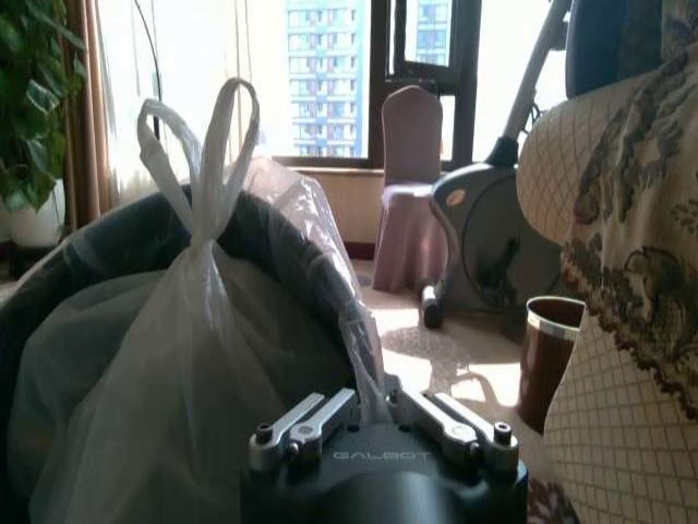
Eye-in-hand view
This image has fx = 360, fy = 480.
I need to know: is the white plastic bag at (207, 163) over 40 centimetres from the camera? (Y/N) N
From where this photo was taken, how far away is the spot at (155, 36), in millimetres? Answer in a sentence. The spot at (155, 36) has a depth from the camera of 2491 millimetres.
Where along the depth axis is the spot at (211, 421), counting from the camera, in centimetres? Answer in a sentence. The spot at (211, 421) lies at roughly 15.6 centimetres from the camera.
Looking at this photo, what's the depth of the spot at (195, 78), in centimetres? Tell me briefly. The depth of the spot at (195, 78) is 249.9 centimetres.
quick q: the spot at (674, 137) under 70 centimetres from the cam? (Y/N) Y
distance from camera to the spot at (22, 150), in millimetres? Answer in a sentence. The spot at (22, 150) appears at a camera distance of 1917 millimetres.
